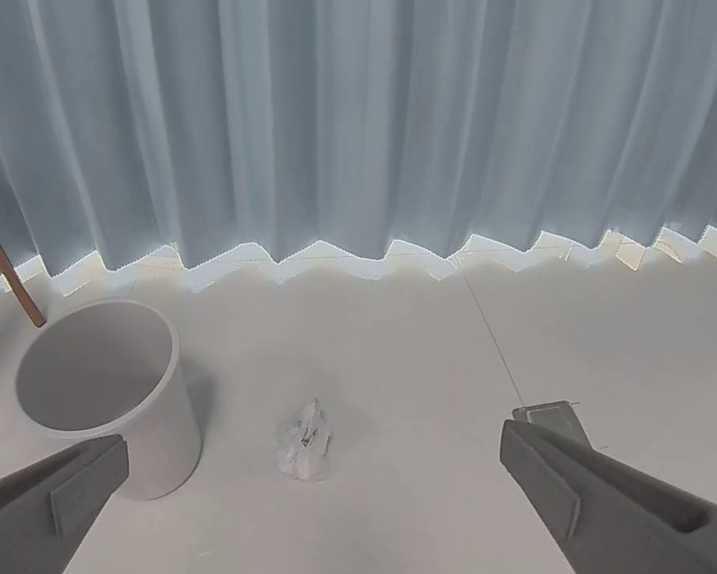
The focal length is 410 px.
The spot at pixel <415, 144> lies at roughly 31 in from the camera.
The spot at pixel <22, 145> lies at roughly 26 in from the camera.
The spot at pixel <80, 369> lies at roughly 21 in from the camera.
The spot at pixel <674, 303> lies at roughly 34 in from the camera.
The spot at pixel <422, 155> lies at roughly 32 in from the camera.
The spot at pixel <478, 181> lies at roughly 34 in from the camera.
